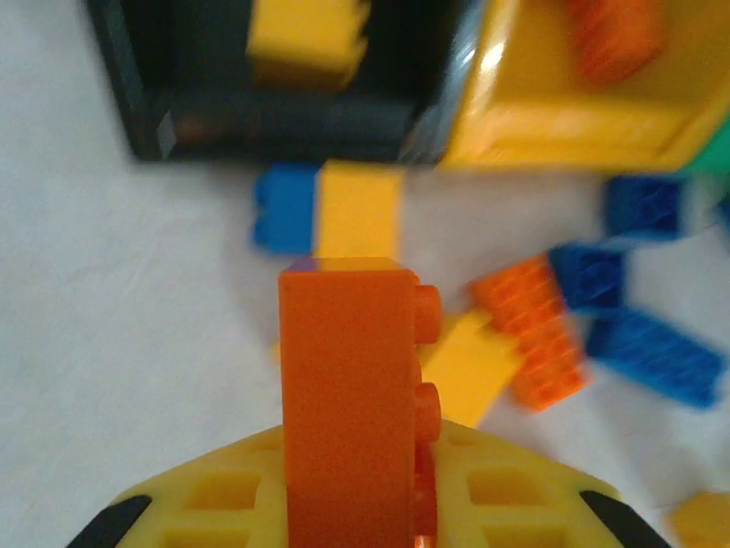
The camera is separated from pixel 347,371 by 5.4 cm.
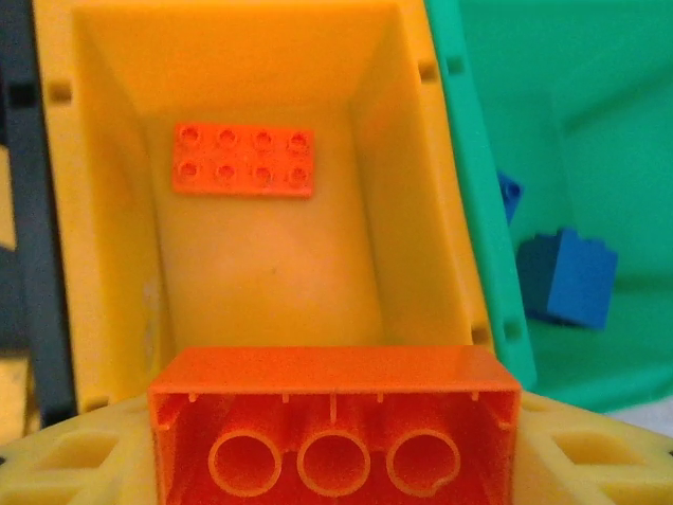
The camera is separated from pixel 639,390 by 18.8 cm.
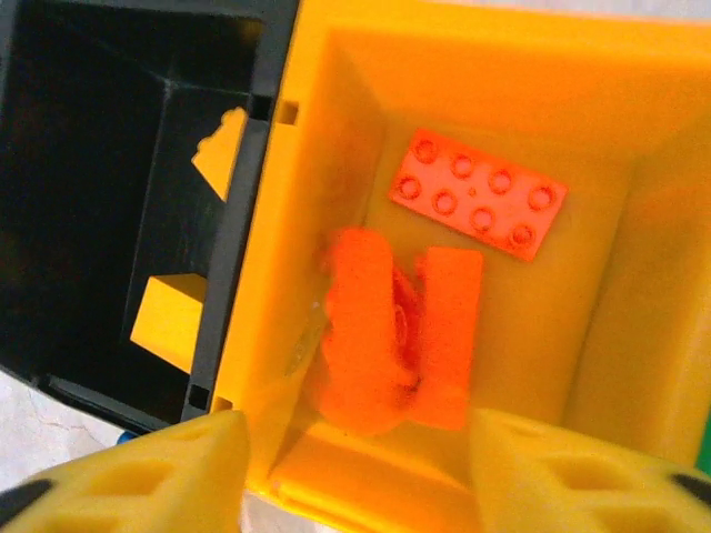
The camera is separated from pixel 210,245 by 22.0 cm.
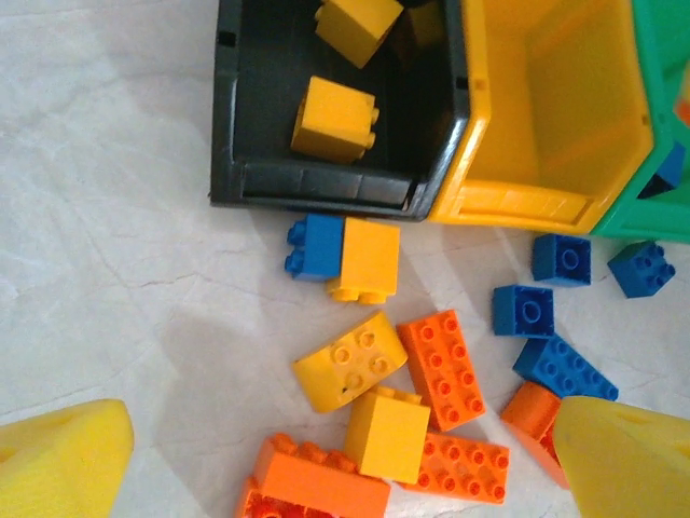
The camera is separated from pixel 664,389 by 31.4 cm.
